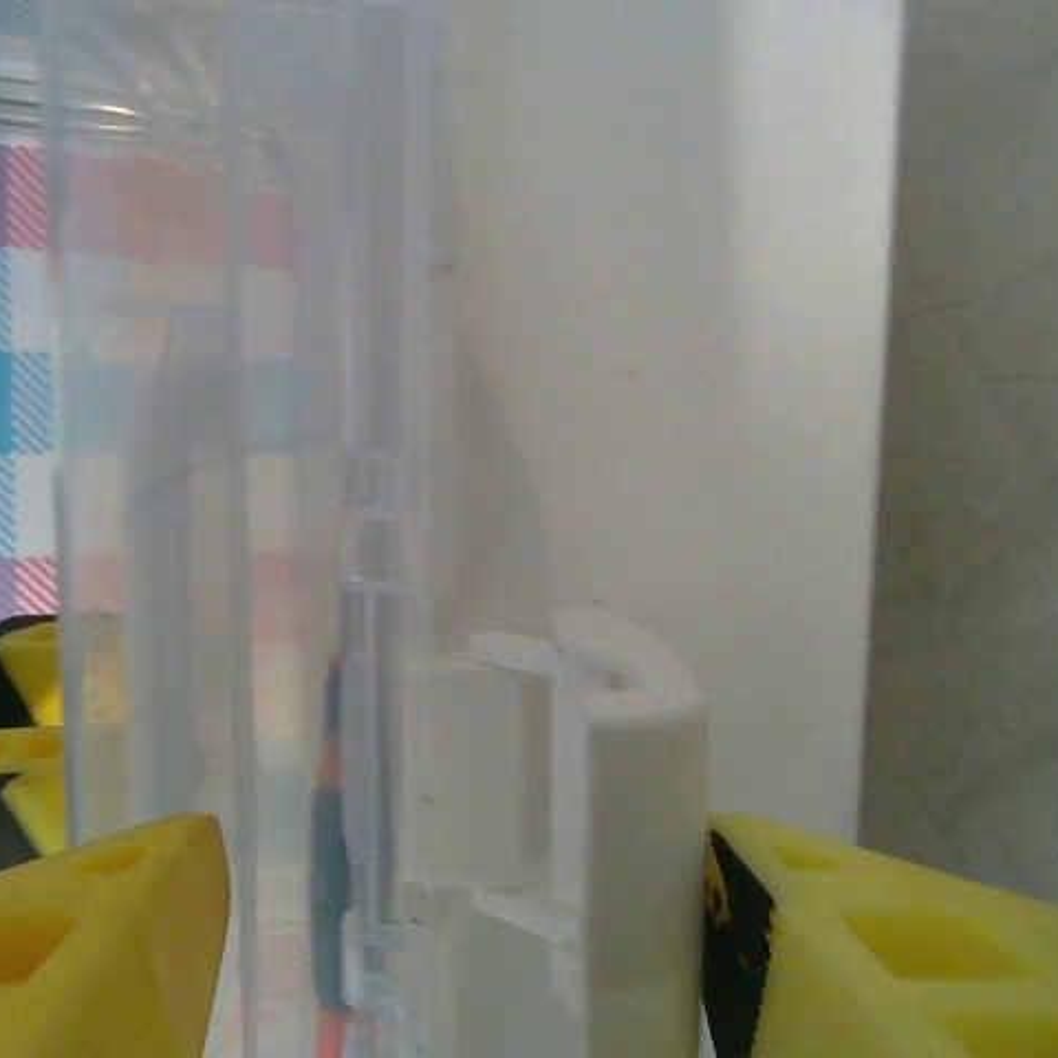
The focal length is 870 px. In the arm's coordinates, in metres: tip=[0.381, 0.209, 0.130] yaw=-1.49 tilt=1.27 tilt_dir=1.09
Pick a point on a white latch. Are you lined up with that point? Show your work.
White latch: pixel (618, 772)
Where the gripper would land if lowered straight down: (506, 852)
Error right in the image ~ 0.018 m
Error up in the image ~ 0.012 m
Image right, in the arm's axes = (cos(yaw), sin(yaw)) = (cos(-1.49), sin(-1.49)) = (0.081, -0.997)
Image up, in the arm's axes = (-sin(yaw), cos(yaw)) = (0.997, 0.081)
Move = error right * image right + error up * image up = 0.018 * (0.081, -0.997) + 0.012 * (0.997, 0.081) = (0.013, -0.017) m
New position = tip + move = (0.381, 0.209) + (0.013, -0.017) = (0.394, 0.192) m
Length of the move = sqrt(0.013**2 + (-0.017)**2) = 0.021 m
Lined up (within 0.02 m)? 0.021 >= 0.02, so no
